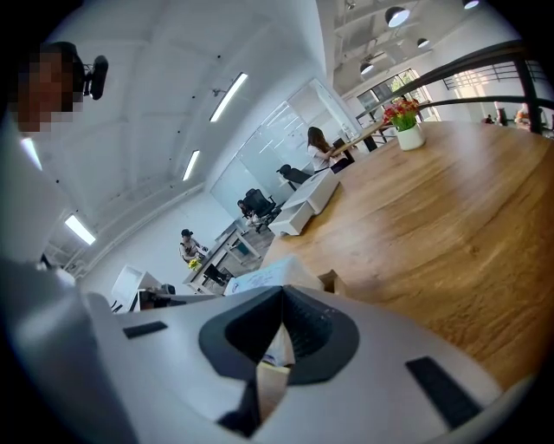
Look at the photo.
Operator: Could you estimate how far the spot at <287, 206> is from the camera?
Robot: 57.0 centimetres
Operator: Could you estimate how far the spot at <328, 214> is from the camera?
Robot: 43.6 centimetres
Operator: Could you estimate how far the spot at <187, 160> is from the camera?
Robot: 352.9 centimetres
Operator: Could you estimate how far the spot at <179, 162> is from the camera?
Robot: 340.8 centimetres
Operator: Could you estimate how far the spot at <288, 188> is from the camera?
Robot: 384.0 centimetres
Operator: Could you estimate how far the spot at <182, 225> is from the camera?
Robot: 374.1 centimetres
